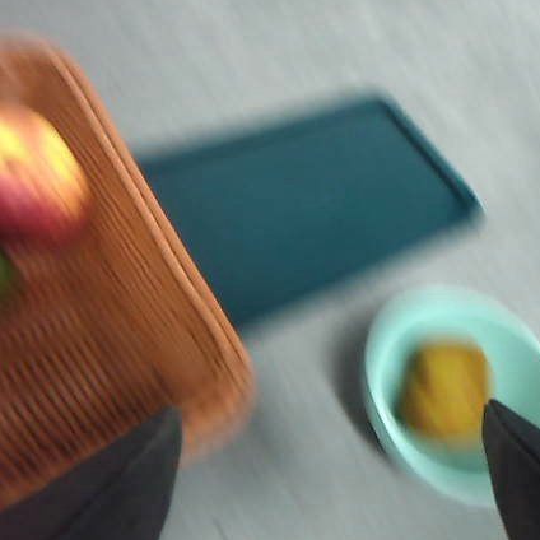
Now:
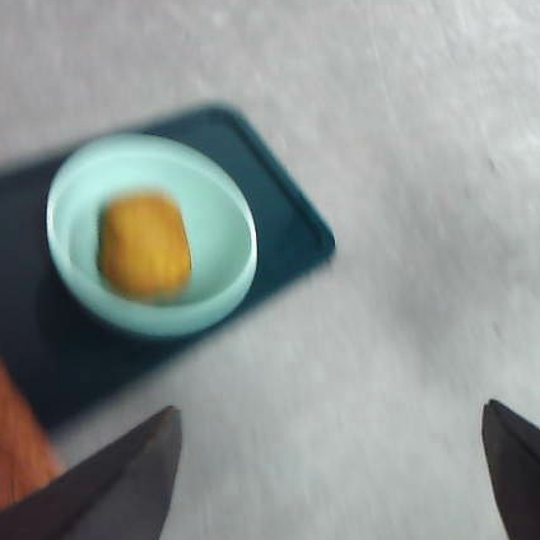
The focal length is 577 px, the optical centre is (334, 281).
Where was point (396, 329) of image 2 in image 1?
out of view
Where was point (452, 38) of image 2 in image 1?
out of view
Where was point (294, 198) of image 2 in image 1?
[445, 172]
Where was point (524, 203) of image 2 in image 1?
out of view
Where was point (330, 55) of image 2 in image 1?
[473, 52]
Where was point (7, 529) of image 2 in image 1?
on the gripper
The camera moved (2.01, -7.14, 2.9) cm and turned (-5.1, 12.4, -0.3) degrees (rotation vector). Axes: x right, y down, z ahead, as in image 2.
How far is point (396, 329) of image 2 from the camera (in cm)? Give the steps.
Same point in image 1: out of view, so can't triangulate
Depth by eye ≈ 46.5 cm
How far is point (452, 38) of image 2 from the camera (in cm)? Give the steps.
Same point in image 1: out of view, so can't triangulate
Depth by eye ≈ 69.8 cm
